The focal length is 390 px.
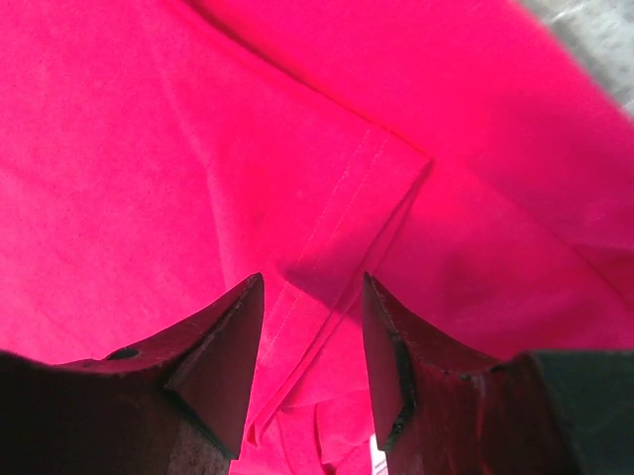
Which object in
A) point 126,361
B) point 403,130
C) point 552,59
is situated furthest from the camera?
point 403,130

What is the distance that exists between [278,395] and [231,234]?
0.088 meters

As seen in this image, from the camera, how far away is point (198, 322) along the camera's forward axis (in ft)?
0.313

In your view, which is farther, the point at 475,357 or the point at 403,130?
the point at 403,130

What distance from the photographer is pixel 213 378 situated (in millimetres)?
84

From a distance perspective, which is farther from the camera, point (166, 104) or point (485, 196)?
point (166, 104)

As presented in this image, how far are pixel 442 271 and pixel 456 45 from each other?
0.076m

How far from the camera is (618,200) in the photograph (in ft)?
0.351

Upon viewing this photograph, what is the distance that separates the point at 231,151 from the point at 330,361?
0.344 ft

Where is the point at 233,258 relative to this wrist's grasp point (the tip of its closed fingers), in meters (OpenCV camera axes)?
(-0.034, -0.009, 0.017)

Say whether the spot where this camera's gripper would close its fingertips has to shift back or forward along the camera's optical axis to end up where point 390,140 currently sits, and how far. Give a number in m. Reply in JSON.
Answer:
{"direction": "back", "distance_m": 0.022}

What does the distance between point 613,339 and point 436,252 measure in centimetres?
6.3

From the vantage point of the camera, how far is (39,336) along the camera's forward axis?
25.6 cm

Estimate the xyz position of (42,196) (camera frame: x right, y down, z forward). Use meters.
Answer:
(-0.141, -0.019, 0.192)

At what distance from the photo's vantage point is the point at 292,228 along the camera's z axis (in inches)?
6.05

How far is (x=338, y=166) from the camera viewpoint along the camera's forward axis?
136 mm

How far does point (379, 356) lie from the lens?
0.320 feet

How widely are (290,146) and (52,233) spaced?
5.89 inches

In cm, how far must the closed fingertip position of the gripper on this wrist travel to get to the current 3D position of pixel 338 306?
2.3

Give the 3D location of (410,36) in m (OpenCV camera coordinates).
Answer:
(0.024, -0.057, 0.110)

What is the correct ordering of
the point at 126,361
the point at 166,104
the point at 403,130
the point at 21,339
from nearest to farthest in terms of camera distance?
the point at 126,361, the point at 403,130, the point at 166,104, the point at 21,339

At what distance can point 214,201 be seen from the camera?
0.158 meters

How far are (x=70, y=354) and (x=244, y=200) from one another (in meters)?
0.195

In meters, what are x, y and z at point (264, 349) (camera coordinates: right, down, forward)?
(-0.028, 0.054, 0.183)

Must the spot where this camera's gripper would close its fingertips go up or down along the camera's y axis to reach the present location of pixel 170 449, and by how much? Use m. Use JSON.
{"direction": "down", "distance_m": 0.019}

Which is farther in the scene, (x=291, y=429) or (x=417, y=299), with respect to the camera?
(x=291, y=429)

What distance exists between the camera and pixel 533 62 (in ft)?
0.340
